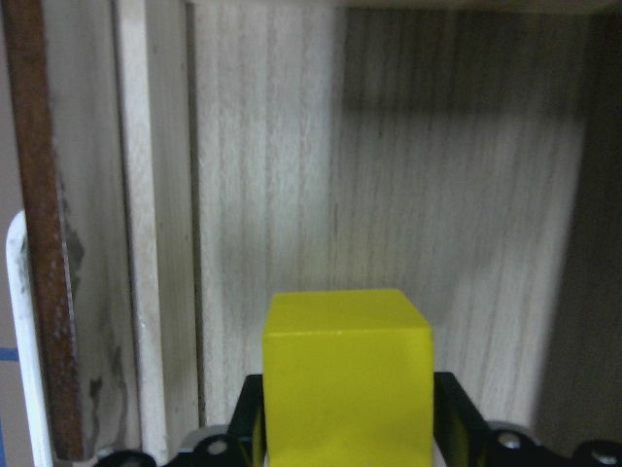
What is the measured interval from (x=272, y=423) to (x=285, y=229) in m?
0.072

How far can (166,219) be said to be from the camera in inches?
5.70

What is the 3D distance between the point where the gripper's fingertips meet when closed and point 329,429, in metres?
0.028

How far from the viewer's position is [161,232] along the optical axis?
0.141 meters

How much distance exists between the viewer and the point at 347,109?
165mm

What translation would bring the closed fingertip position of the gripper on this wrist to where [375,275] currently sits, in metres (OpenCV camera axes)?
(0.012, -0.041, 0.019)

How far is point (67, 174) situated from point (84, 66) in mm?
27

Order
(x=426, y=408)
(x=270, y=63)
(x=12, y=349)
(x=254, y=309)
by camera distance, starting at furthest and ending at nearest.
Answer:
(x=12, y=349)
(x=254, y=309)
(x=270, y=63)
(x=426, y=408)

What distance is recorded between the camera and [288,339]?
132mm

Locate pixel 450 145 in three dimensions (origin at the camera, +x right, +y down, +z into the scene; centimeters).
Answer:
(5.1, -3.4, 16.8)

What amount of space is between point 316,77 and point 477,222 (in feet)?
0.270

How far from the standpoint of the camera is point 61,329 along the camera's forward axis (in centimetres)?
11.1

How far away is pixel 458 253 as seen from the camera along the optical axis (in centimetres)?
17.8

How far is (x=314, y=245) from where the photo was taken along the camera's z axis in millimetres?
177

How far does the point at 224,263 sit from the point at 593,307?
0.150 meters

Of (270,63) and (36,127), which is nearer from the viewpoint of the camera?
(36,127)

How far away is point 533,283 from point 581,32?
9.4 centimetres

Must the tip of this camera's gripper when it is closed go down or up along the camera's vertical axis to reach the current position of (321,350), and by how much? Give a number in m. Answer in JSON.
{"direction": "up", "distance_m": 0.024}

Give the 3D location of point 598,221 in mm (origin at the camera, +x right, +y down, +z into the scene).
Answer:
(111, -5, 175)

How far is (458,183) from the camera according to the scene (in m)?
0.171

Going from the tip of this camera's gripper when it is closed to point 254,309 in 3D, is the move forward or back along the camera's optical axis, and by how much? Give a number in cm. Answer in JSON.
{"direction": "forward", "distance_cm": 2.2}

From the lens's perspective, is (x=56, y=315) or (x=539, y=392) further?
(x=539, y=392)

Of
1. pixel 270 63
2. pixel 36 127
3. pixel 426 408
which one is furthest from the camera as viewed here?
pixel 270 63

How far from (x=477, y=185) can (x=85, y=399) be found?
0.147m

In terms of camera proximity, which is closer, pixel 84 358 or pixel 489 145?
pixel 84 358

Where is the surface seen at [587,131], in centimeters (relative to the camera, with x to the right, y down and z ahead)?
(10.2, -3.9, 16.7)

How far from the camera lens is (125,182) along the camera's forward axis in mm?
131
